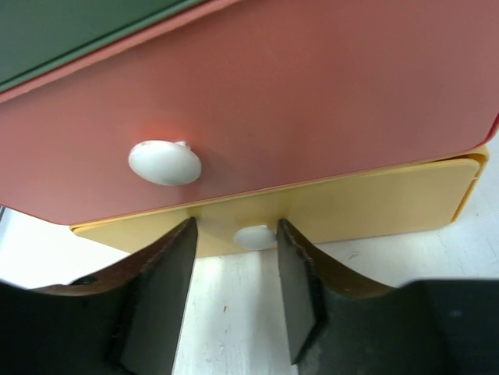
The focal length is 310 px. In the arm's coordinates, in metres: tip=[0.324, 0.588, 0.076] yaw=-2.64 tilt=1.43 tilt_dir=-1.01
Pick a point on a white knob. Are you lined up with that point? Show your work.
White knob: at (255, 237)
Where the gripper would land if lowered vertically: (236, 226)
Offset right in the image: about 0.007 m
Offset up in the image: about -0.005 m
Image right, in the arm's axes = (cos(yaw), sin(yaw)) = (cos(-2.64), sin(-2.64)) = (-0.877, -0.481)
Image up, in the arm's axes = (-sin(yaw), cos(yaw)) = (0.481, -0.877)
Move = offset right * image right + offset up * image up = 0.007 * (-0.877, -0.481) + (-0.005) * (0.481, -0.877) = (-0.009, 0.001) m
New position = tip + move = (0.324, 0.588) + (-0.009, 0.001) = (0.315, 0.589) m
Length of the move = sqrt((-0.009)^2 + 0.001^2) = 0.009 m
Lined up (within 0.02 m)? 0.009 < 0.02, so yes
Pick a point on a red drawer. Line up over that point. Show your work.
Red drawer: at (312, 94)
Where the gripper would land if lowered vertically: (236, 226)
Offset right in the image: about 0.051 m
Offset up in the image: about -0.006 m (measured parallel to the ground, though from here the point appears above the landing spot)
Image right, in the arm's axes = (cos(yaw), sin(yaw)) = (cos(-2.64), sin(-2.64)) = (-0.877, -0.481)
Image up, in the arm's axes = (-sin(yaw), cos(yaw)) = (0.481, -0.877)
Move = offset right * image right + offset up * image up = 0.051 * (-0.877, -0.481) + (-0.006) * (0.481, -0.877) = (-0.048, -0.019) m
New position = tip + move = (0.324, 0.588) + (-0.048, -0.019) = (0.276, 0.569) m
Length of the move = sqrt((-0.048)^2 + (-0.019)^2) = 0.052 m
Lined up before the move (within 0.02 m)? 0.052 >= 0.02, so no
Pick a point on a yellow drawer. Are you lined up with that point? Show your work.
Yellow drawer: at (390, 196)
Where the gripper would land if lowered vertically: (236, 226)
Offset right in the image: about 0.069 m
Offset up in the image: about -0.004 m
Image right, in the arm's axes = (cos(yaw), sin(yaw)) = (cos(-2.64), sin(-2.64)) = (-0.877, -0.481)
Image up, in the arm's axes = (-sin(yaw), cos(yaw)) = (0.481, -0.877)
Move = offset right * image right + offset up * image up = 0.069 * (-0.877, -0.481) + (-0.004) * (0.481, -0.877) = (-0.062, -0.030) m
New position = tip + move = (0.324, 0.588) + (-0.062, -0.030) = (0.262, 0.558) m
Length of the move = sqrt((-0.062)^2 + (-0.030)^2) = 0.069 m
Lined up (within 0.02 m)? 0.069 >= 0.02, so no
